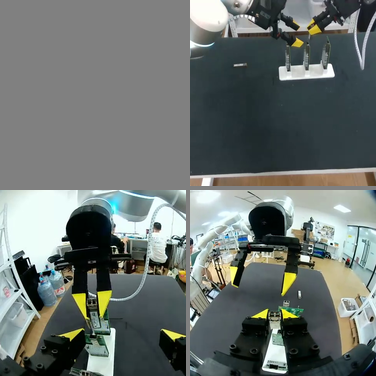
Report the depth value at the optical module at pixel [91, 303].
140mm or so.
Given 3000mm, is the spot at [184, 249] nearer the camera than that? True or false?
True
What's farther from the viewpoint: the spot at [141, 343] or the spot at [150, 325]?
The spot at [150, 325] is the farther one.
What's the camera's distance to the spot at [164, 277]?
Roughly 571mm from the viewpoint.
Looking at this photo, what's the depth of the spot at [82, 371]?
That's 116mm.
The spot at [165, 365] is how far from the camera?
About 175mm.
How far away does the spot at [154, 352] sit from the point where this was shot?
Around 228mm.
Say how far the spot at [141, 343] is from the spot at [165, 365].
The distance is about 116mm.
